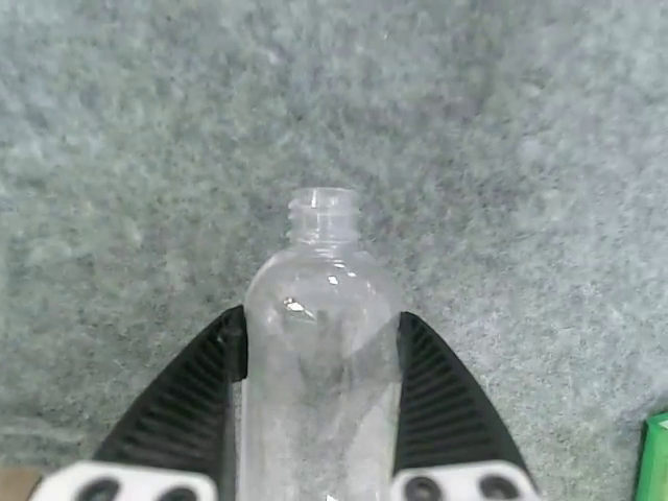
If I'm looking through this camera, how far away is the surface at [518, 351] in centimetres? Number only.
Answer:
18.9
If I'm looking through this camera, how far away is the surface at [84, 139] in centimetres? Number only.
Answer:
13.6
If I'm looking through this camera, how far away is the surface at [332, 142] in centimetres? Number only.
Answer:
15.2
If I'm looking through this camera, how far away is the surface at [648, 79] in centimetres? Number only.
Answer:
17.2
If I'm looking through this camera, how far away is the surface at [206, 341] in centimetres? Number only.
Answer:
11.1
If I'm looking through this camera, how far away is the surface at [132, 40] in centimetres? Number only.
Answer:
13.3
camera to the surface at [140, 16] distance pls
(in centimetres) Number only.
Answer:
13.2
